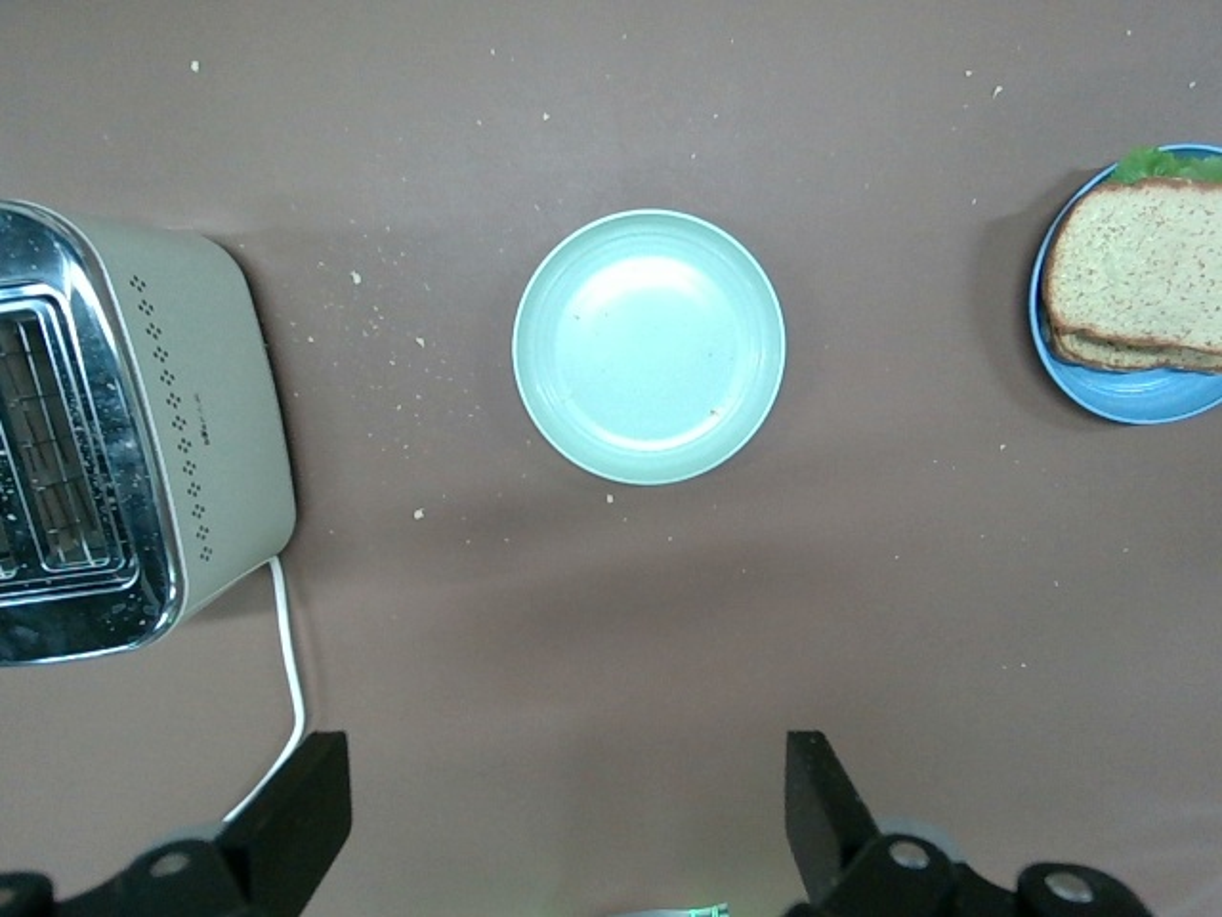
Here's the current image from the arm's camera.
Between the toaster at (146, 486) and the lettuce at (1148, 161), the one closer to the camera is the toaster.
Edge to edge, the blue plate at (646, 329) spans 20 cm.
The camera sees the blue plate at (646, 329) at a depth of 55 cm.
